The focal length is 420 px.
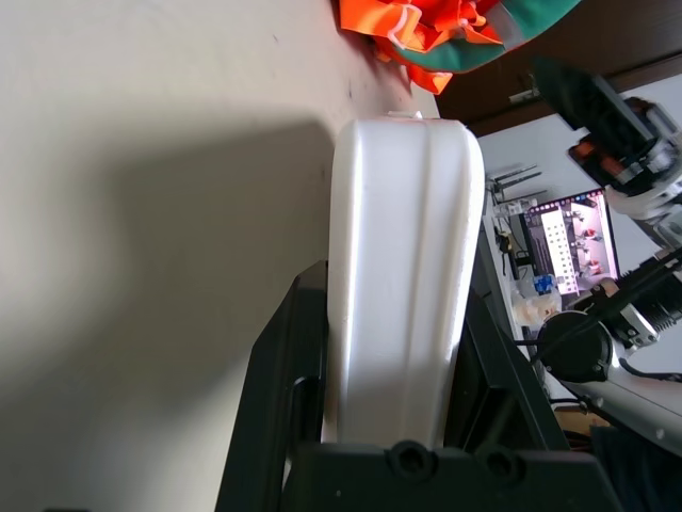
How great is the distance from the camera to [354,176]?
0.274 ft

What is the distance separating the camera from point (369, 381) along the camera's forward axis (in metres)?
0.095

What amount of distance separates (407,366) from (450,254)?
27mm

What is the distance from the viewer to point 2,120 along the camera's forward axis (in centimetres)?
10.9

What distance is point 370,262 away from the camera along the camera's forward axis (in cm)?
8.8

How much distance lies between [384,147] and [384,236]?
18 millimetres

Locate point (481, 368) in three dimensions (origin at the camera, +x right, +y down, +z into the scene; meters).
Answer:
(0.029, 0.023, 0.088)

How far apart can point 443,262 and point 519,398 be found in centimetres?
3.0

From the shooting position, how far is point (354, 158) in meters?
0.083

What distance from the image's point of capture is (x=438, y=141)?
8.3cm

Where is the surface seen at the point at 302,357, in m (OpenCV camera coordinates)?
(-0.008, 0.020, 0.086)

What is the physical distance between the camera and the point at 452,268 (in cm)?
8.8

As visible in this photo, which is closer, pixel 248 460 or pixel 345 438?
pixel 248 460

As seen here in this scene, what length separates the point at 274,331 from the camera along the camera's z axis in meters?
0.093

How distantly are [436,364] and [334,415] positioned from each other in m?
0.027

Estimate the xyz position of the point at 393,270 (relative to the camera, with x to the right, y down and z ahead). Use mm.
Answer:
(11, 3, 88)

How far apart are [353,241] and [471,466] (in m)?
0.046

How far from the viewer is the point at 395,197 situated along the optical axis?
0.084m
